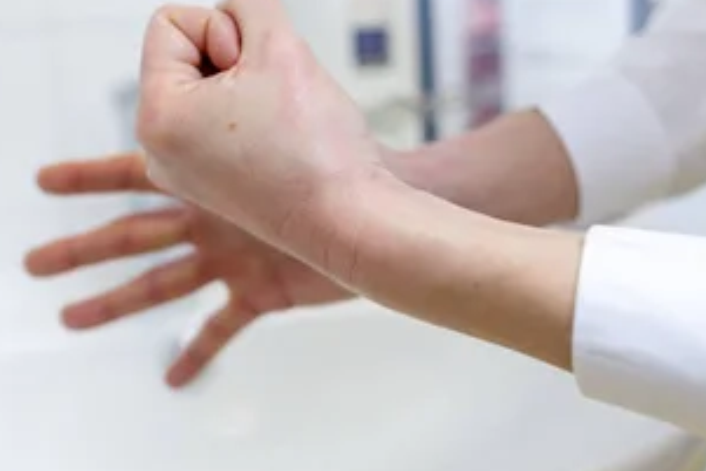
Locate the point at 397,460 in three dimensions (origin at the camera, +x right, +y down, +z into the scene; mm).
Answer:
(29, 149, 839)

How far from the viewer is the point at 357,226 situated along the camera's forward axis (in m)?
0.43

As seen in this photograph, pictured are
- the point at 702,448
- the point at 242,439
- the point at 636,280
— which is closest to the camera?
the point at 636,280

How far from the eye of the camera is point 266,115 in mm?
440

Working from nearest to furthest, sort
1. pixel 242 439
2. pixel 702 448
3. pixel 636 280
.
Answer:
1. pixel 636 280
2. pixel 702 448
3. pixel 242 439

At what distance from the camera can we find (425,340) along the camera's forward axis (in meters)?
0.87

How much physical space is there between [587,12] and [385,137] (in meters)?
0.19

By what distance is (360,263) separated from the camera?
43cm

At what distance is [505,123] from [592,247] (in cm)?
30

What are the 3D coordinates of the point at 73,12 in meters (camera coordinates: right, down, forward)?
(-0.21, -0.17, 0.91)

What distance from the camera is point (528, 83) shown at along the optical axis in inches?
39.3

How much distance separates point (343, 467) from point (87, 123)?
0.32 meters

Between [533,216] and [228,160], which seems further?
[533,216]

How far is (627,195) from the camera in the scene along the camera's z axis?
2.38 feet

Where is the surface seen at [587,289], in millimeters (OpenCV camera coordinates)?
(78, 18, 425)

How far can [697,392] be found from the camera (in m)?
0.42

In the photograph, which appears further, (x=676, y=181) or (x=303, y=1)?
(x=303, y=1)

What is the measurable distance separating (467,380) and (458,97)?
23cm

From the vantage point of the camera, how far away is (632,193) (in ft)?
2.38

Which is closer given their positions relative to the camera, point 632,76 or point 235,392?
point 632,76

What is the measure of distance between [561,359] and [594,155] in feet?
0.97

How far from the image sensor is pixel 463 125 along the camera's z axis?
1.00 metres

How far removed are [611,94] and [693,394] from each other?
32cm
